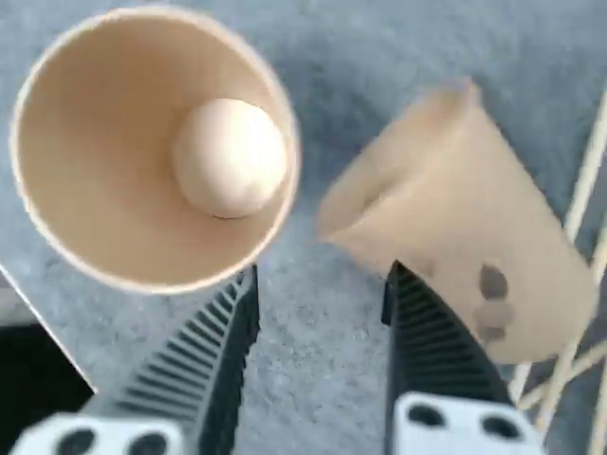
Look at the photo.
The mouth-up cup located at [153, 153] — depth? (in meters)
roughly 0.182 m
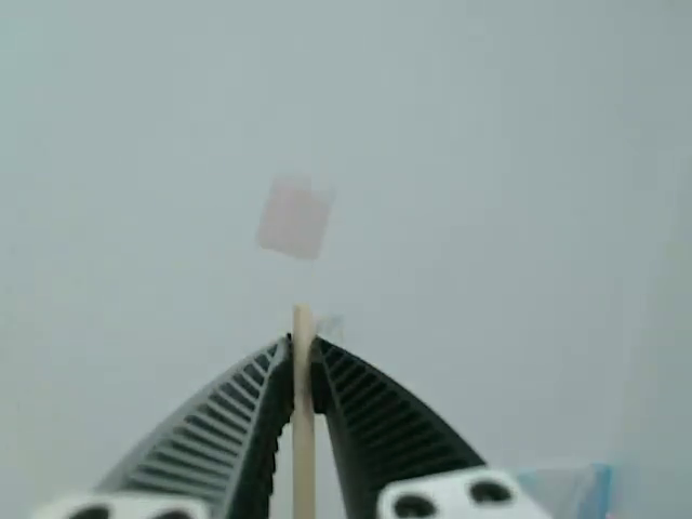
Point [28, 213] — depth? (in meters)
roughly 0.311 m
